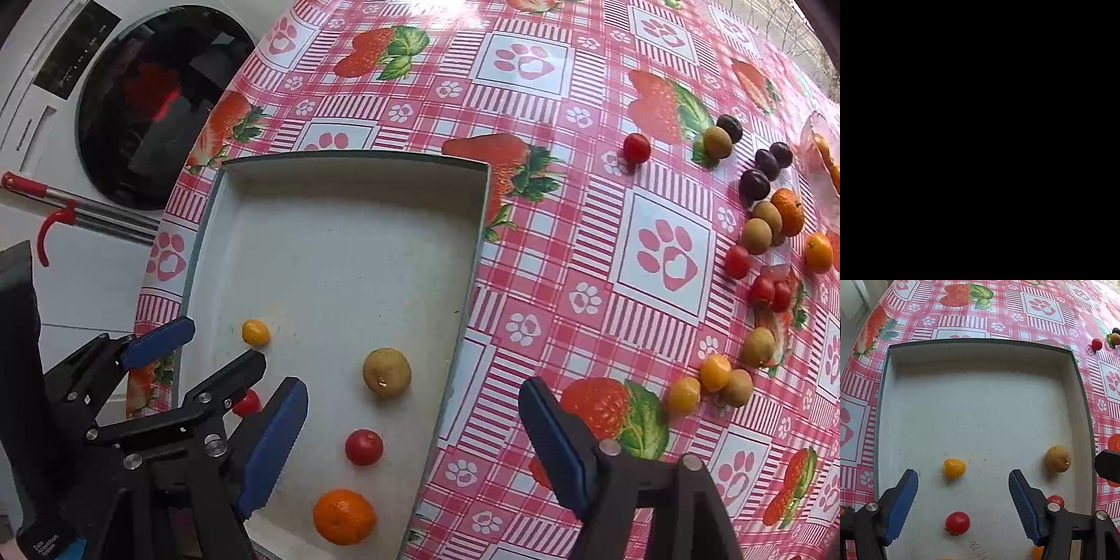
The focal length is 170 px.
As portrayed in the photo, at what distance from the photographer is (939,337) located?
20.7 centimetres

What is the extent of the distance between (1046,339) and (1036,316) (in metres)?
0.05

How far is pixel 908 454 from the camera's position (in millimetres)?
161

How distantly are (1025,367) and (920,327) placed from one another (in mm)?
150

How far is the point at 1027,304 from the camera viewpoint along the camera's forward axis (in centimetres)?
23.9

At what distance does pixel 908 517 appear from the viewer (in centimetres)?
14.4

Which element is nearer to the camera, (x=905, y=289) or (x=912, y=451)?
(x=912, y=451)

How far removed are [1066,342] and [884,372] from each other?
252 mm

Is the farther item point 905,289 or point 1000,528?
point 905,289

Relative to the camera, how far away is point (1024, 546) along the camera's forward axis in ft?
0.48

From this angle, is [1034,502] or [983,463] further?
[983,463]

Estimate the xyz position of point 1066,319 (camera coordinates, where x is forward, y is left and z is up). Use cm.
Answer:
(24.1, -15.4, 17.4)

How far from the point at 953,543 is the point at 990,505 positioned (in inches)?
2.21

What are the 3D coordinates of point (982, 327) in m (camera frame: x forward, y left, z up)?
(0.217, -0.006, 0.128)

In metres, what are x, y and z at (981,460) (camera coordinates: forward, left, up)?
(0.167, -0.001, -0.040)

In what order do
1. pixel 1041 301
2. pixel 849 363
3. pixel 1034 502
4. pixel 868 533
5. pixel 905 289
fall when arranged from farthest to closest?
pixel 1041 301
pixel 905 289
pixel 849 363
pixel 1034 502
pixel 868 533

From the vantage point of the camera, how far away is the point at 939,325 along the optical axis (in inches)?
8.36

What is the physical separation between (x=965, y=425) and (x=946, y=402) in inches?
1.21

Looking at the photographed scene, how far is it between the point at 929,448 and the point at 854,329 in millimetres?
872

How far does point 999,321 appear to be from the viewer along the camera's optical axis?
8.77 inches

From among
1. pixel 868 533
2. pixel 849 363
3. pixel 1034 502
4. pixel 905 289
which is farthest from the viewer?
pixel 905 289

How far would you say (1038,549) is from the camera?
141 mm

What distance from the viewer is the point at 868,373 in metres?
0.17
